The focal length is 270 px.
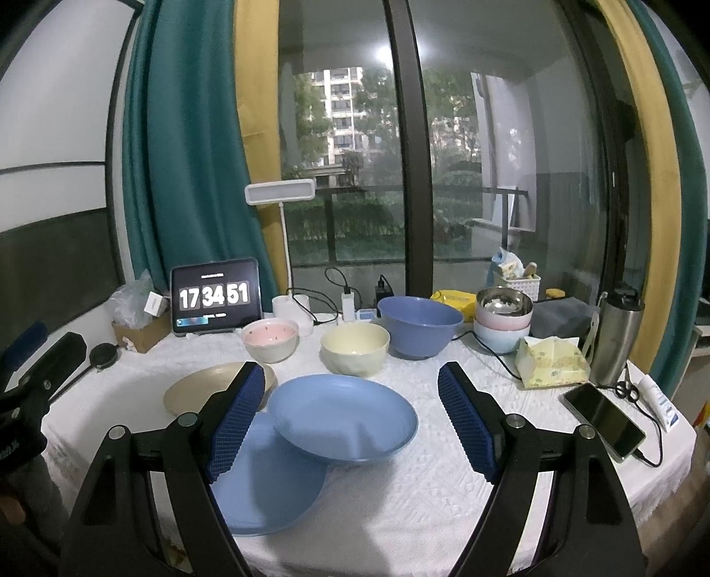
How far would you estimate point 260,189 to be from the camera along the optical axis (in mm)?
544

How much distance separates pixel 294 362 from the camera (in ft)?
1.685

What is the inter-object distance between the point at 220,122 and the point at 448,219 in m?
0.668

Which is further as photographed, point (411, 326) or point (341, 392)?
point (411, 326)

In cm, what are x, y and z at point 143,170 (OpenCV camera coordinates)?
(-59.6, -34.1, 56.0)

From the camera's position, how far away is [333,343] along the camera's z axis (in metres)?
0.499

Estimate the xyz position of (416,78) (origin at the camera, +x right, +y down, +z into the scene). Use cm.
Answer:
(17.8, -58.0, 57.3)

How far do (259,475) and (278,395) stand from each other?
0.373 feet

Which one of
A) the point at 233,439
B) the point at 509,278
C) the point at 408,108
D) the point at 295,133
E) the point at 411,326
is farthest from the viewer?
the point at 295,133

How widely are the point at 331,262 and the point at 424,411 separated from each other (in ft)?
1.821

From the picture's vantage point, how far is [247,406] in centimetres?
9.1

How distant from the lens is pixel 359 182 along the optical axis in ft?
2.428

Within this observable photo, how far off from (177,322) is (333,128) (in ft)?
2.221

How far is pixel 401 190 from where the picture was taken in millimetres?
746

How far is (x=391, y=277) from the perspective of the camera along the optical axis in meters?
0.837

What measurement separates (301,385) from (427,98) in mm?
771

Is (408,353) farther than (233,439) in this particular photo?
Yes

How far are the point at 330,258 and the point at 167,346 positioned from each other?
1.729 ft

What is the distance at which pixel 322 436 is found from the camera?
12.59 inches

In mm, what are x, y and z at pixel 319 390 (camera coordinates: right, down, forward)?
(-48, 150, 385)

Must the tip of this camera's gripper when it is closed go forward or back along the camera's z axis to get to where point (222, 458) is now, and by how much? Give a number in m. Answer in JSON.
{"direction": "back", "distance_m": 0.064}

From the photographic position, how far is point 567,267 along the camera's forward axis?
790mm

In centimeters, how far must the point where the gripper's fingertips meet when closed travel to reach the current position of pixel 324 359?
41.1

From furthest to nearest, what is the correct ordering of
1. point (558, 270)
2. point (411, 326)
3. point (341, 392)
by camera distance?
1. point (558, 270)
2. point (411, 326)
3. point (341, 392)

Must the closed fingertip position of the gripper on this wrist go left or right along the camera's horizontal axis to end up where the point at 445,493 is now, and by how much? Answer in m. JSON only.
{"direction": "right", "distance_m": 0.101}

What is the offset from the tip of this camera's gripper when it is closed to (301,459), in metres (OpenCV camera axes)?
(-0.063, 0.173, 0.158)

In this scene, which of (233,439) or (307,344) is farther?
(307,344)
